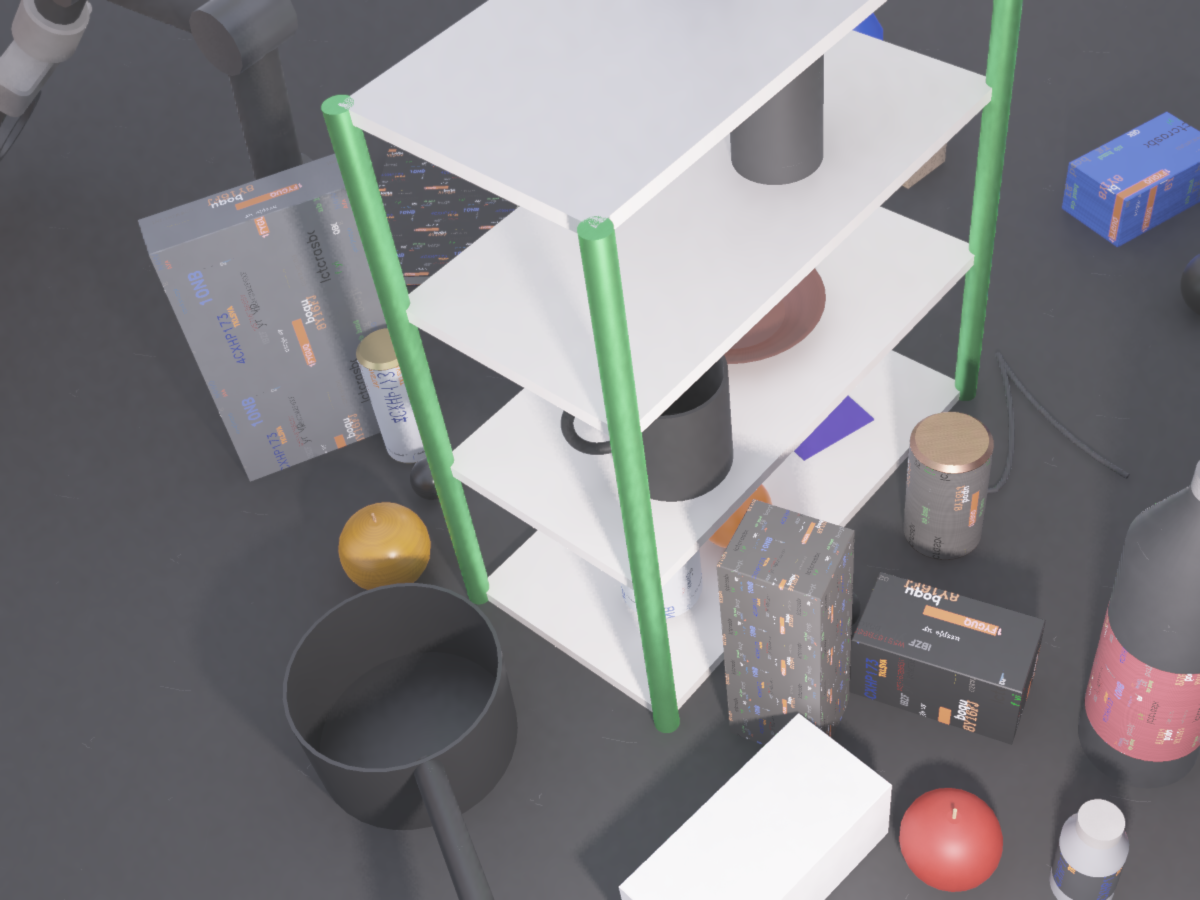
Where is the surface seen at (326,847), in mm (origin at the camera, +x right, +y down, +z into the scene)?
(-212, 308, 1127)

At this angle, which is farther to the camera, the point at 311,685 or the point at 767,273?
the point at 311,685

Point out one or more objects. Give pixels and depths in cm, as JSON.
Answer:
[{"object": "bottle", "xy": [1090, 853], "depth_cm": 97.6}]

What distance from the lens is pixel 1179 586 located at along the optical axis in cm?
91.4

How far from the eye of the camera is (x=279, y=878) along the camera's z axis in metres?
1.11

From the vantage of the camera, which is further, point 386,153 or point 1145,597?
point 386,153

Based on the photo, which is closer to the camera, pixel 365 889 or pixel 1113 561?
pixel 365 889

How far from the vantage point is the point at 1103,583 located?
47.60 inches

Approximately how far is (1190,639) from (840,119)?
0.45m

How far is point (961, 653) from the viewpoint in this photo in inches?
42.99

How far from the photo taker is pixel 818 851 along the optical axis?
100.2 cm

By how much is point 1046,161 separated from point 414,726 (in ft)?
3.01

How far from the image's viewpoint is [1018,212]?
5.008ft

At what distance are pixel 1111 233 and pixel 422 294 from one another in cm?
79.2

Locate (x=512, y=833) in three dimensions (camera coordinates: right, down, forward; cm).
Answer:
(-6.7, 29.4, 111.7)

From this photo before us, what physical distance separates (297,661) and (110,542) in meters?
0.32

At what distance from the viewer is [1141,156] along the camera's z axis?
1472mm

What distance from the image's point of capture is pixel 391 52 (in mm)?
1861
